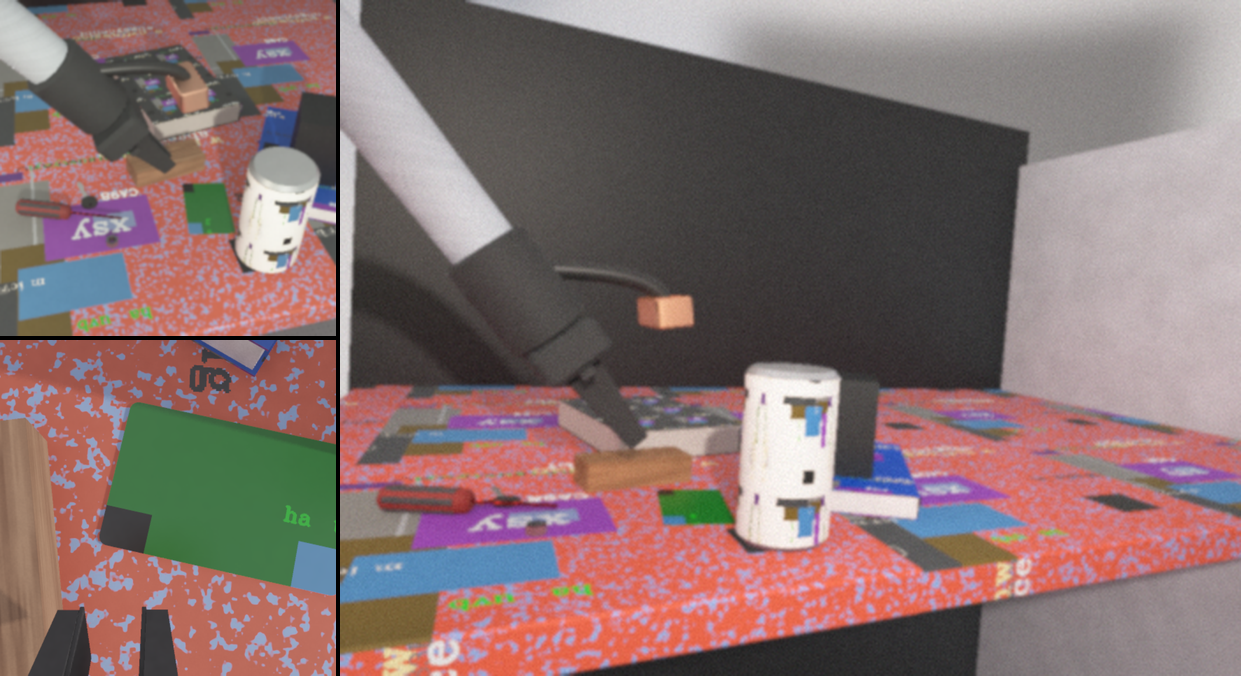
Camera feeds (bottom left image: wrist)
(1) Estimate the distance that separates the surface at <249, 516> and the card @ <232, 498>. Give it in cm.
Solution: 0.9 cm
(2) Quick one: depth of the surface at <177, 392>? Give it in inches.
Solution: 5.8 in
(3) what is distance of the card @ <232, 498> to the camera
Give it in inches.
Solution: 5.6 in
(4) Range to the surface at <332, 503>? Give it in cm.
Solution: 14.2 cm
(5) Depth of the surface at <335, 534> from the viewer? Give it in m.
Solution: 0.141 m
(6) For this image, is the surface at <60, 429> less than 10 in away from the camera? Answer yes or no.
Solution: yes
